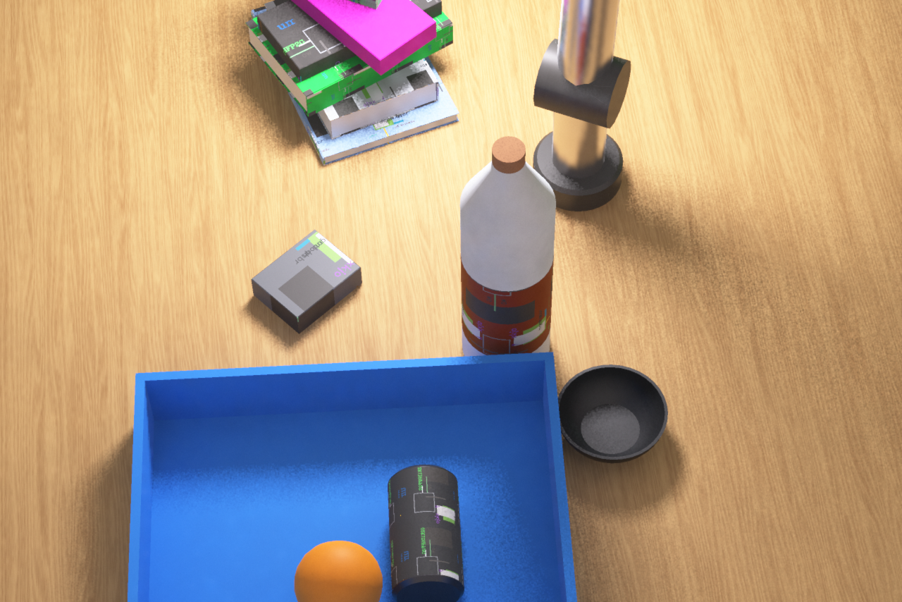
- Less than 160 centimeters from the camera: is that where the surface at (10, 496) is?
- No.
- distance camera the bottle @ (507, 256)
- 200 centimeters.
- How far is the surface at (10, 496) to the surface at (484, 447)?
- 46 centimeters.
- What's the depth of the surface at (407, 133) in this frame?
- 234 centimeters.
